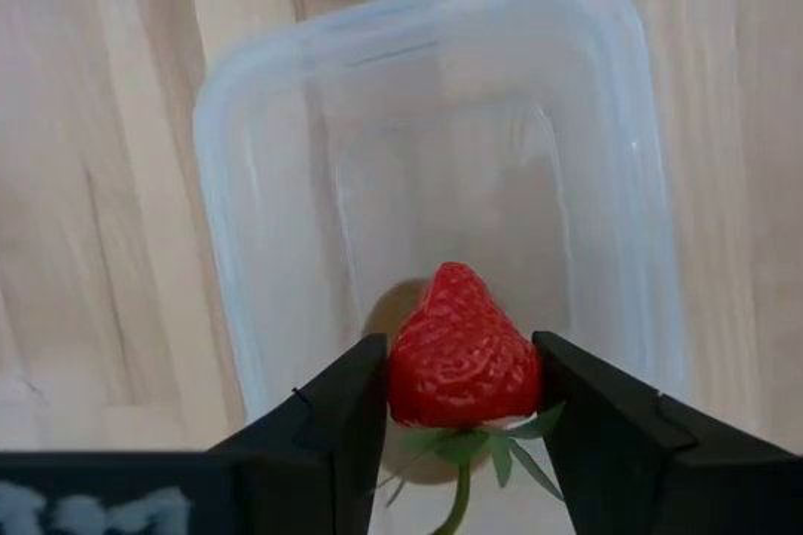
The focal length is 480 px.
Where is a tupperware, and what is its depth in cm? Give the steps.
Position in the image: (234, 223)
Endpoints: (209, 214), (665, 194)
Apparent span = sqrt((665 - 209)**2 + (214 - 194)**2) = 456 px
Actual span ~ 17.4 cm
Distance from the camera = focal length * actual span / apparent span = 480 * 17.4 / 456 = 18.3 cm
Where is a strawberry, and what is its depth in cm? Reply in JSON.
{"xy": [463, 354], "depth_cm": 9.1}
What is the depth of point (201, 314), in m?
0.209
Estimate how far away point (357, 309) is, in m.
0.191
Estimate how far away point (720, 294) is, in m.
0.159
